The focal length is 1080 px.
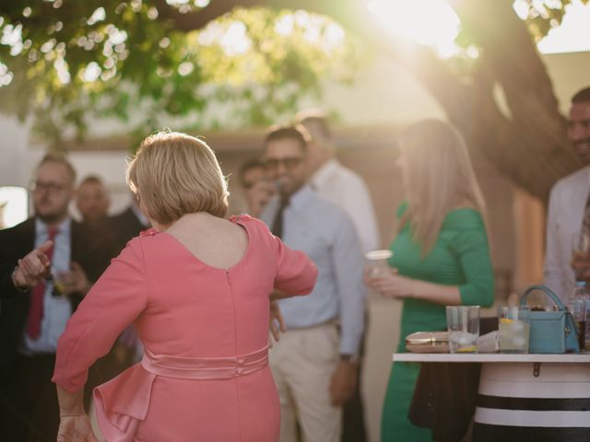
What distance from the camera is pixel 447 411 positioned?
14.7 ft

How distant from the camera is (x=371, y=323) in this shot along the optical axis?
19219mm

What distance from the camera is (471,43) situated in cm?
723

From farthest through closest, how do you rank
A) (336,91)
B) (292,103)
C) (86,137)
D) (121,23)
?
(336,91)
(86,137)
(292,103)
(121,23)

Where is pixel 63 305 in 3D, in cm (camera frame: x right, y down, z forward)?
(-129, 47, 597)

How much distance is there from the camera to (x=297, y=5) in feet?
23.7

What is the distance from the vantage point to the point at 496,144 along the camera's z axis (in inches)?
292

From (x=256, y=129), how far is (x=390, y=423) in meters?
12.5

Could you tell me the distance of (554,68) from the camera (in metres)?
6.79

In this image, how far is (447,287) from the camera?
5082mm

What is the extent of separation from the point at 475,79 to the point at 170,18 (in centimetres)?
216

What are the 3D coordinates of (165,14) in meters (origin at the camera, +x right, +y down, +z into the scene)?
(-0.84, -1.34, 6.98)

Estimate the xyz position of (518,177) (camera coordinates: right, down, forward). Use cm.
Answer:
(152, -30, 730)

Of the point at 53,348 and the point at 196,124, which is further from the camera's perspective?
the point at 196,124

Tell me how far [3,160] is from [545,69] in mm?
4261

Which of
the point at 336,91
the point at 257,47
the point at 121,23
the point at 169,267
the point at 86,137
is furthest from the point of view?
the point at 336,91

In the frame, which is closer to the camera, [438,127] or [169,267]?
[169,267]

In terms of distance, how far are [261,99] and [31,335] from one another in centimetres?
1024

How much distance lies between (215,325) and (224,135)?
1390 centimetres

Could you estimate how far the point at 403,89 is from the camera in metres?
20.6

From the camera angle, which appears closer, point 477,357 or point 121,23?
point 477,357

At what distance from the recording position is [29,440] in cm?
538

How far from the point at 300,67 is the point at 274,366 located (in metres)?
7.06
